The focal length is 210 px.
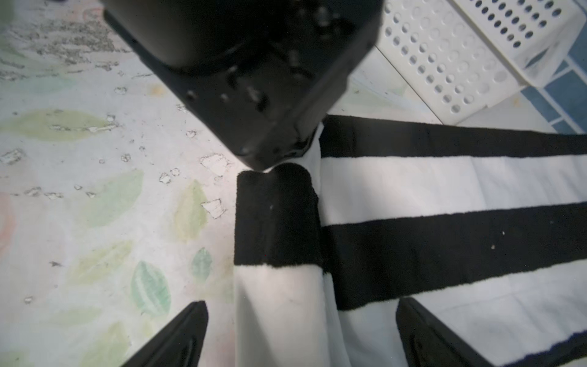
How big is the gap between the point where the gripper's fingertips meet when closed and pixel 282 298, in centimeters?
2.3

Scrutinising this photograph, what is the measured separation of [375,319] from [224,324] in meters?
0.117

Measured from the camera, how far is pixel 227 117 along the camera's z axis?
66 millimetres

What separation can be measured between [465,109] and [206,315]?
0.310 meters

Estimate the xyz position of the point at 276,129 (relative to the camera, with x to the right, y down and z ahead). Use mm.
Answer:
(-6, -17, 64)

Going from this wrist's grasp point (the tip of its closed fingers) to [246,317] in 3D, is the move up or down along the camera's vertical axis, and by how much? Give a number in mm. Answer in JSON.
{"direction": "down", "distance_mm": 20}

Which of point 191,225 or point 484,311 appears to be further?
point 484,311

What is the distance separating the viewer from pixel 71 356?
0.400 feet

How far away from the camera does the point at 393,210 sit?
0.198 meters

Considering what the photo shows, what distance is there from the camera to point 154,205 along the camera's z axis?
156 mm

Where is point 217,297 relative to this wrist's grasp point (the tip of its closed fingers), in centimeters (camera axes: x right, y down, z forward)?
(-5.6, 2.2, 5.3)

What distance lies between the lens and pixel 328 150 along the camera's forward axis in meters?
0.198

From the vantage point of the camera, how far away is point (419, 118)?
0.259 meters

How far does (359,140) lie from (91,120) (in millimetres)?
232

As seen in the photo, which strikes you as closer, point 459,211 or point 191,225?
point 191,225

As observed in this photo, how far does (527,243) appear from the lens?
0.227 meters

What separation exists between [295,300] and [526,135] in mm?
398

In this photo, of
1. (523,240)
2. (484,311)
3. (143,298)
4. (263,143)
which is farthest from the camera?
(523,240)

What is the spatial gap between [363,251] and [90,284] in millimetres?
198

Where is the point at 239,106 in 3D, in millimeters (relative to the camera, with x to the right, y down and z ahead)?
(-18, -24, 66)

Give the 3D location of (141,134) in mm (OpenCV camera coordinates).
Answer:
(-127, -41, 169)

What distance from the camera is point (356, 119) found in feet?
0.711

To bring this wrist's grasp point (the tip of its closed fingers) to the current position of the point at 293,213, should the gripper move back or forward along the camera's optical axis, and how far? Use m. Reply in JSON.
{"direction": "forward", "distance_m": 0.035}

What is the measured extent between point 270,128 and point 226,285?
129 mm

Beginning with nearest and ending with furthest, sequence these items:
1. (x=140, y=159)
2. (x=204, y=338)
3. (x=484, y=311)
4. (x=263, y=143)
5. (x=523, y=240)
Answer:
(x=263, y=143)
(x=204, y=338)
(x=140, y=159)
(x=484, y=311)
(x=523, y=240)

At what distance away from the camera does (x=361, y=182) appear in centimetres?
19.9

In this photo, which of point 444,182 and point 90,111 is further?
point 444,182
